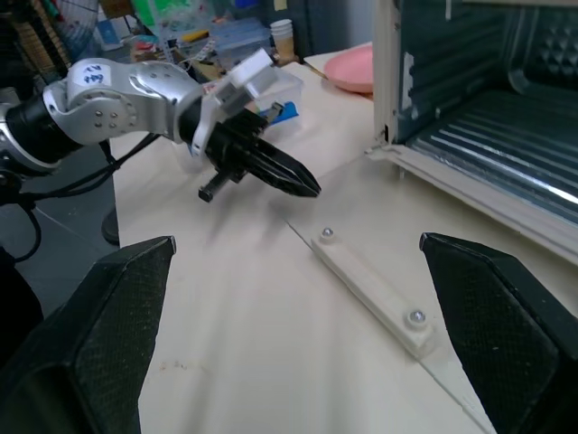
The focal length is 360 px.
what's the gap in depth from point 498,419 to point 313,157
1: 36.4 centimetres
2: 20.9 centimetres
1

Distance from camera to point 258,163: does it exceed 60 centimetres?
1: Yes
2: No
2

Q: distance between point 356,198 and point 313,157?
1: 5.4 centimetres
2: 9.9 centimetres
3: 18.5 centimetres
2

